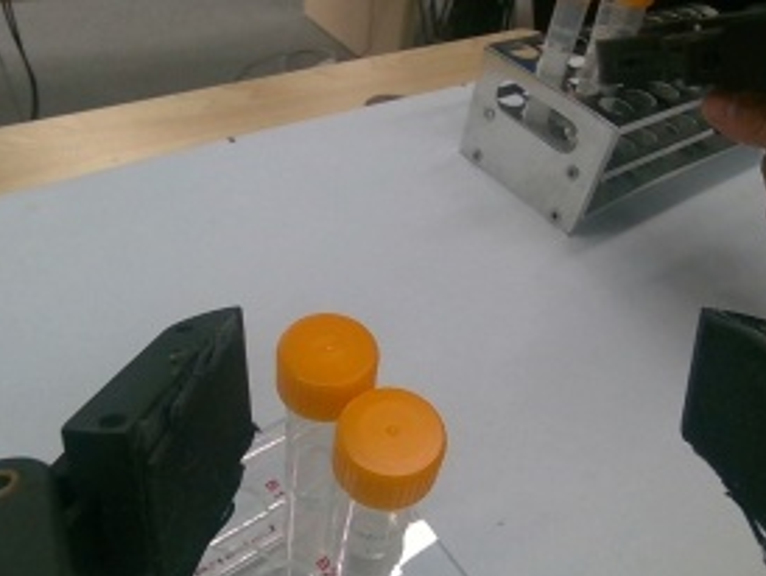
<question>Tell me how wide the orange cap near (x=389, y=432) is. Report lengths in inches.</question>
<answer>About 0.8in</answer>
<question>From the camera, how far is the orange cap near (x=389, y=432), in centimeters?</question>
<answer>About 11.1cm</answer>
